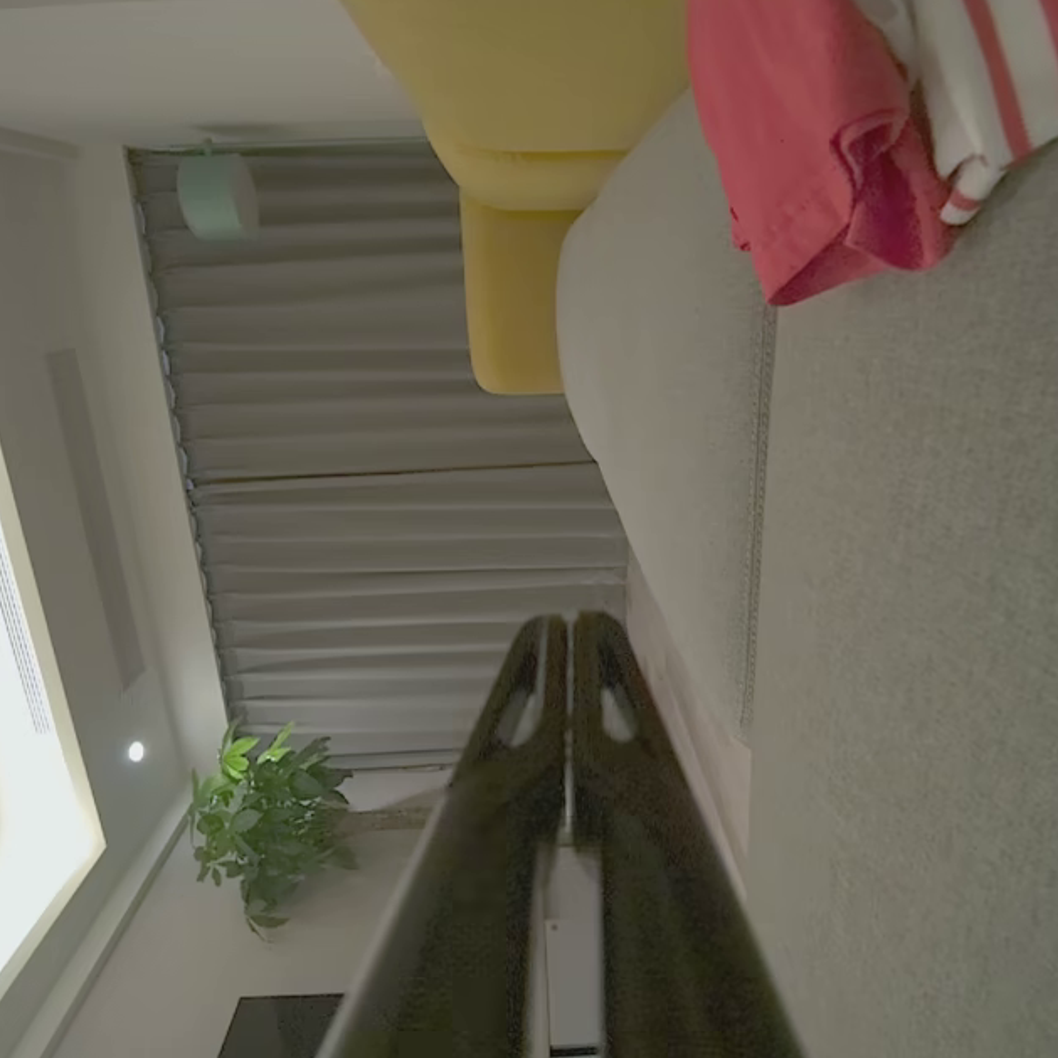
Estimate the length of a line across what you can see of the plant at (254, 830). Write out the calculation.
True size ≈ 58.6 cm
Edge pixels: (193, 838), (339, 821)
Size in pixels = √((339 - 193)² + (838 - 821)²) = 147 px
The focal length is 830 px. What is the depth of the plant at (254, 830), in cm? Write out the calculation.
Distance from the camera = focal length × true size / size in pixels = 830 × 58.6 / 147 = 330.9 cm
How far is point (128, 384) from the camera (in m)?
3.556
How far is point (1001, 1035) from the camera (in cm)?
19.6
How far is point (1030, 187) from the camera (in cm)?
17.8
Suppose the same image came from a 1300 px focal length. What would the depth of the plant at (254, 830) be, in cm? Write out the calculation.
Distance from the camera = focal length × true size / size in pixels = 1300 × 58.6 / 147 = 518.2 cm
